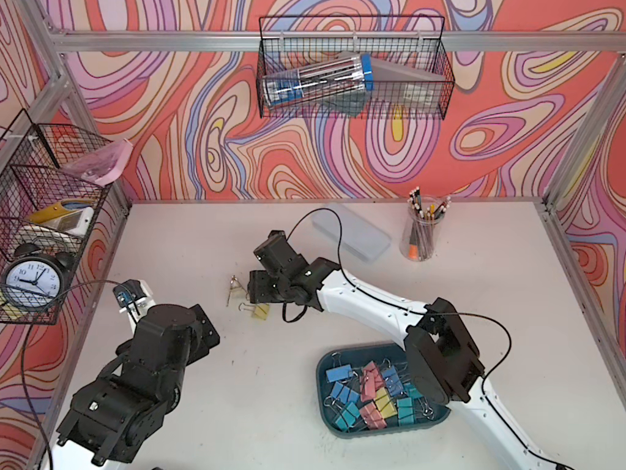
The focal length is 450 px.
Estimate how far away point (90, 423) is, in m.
0.458
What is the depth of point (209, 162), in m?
1.173
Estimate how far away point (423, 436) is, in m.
0.839
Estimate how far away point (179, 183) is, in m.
1.220
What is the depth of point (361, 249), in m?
1.105
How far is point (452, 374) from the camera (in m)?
0.616
